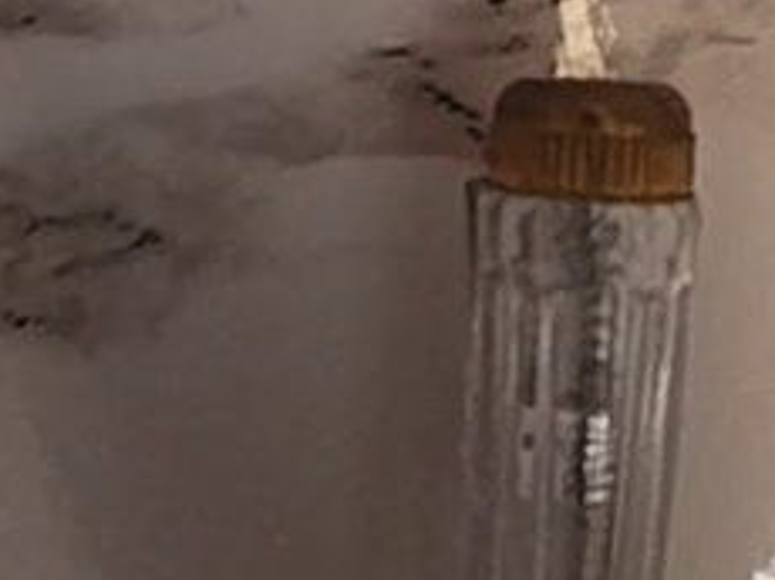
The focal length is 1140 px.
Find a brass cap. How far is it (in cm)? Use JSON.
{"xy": [567, 139], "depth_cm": 6.6}
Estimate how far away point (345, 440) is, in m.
0.084
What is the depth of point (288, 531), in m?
0.086
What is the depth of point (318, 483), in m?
0.085
